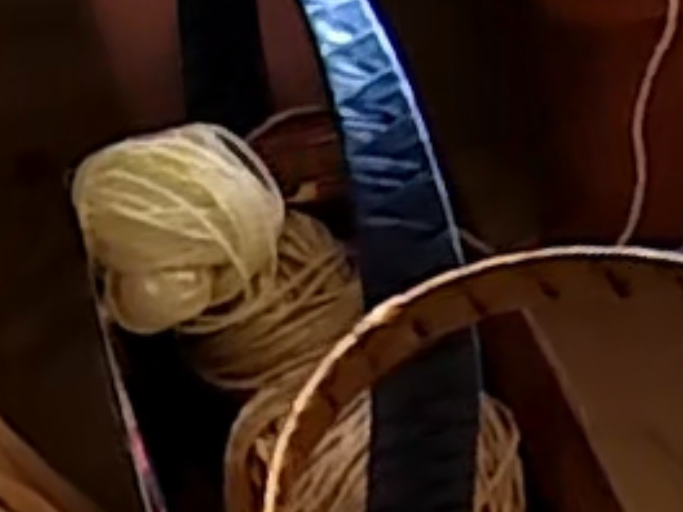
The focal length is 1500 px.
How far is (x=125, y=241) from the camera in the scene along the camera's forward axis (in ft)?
3.40

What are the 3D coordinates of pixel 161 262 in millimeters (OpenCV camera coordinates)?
(-125, 5, 1038)

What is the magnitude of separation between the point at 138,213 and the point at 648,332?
1.309ft

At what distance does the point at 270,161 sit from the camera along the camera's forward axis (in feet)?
3.73

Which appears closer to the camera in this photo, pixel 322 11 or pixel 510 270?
pixel 510 270

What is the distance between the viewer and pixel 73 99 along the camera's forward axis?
49.20 inches

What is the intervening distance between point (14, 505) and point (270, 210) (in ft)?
0.92

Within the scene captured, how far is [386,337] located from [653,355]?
1.986 feet

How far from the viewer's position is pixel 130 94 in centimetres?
124.9

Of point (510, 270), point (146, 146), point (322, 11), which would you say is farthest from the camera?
point (146, 146)

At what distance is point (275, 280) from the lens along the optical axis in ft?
3.56

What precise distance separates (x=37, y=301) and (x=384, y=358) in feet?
2.41

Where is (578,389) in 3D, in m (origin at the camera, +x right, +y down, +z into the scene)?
(0.176, 0.100, 1.149)

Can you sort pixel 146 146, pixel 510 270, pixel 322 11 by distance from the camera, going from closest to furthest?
pixel 510 270
pixel 322 11
pixel 146 146

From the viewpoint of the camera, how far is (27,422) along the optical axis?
50.29 inches

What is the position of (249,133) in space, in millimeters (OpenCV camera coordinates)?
(-71, -94, 1147)

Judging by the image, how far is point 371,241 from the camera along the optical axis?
0.68m

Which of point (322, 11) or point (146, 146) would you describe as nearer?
point (322, 11)

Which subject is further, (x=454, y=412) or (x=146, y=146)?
(x=146, y=146)

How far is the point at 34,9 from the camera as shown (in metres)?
1.23

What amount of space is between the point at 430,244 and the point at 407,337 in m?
0.09

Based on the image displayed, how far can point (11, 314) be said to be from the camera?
1.27 meters

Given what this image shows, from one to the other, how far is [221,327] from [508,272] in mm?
505
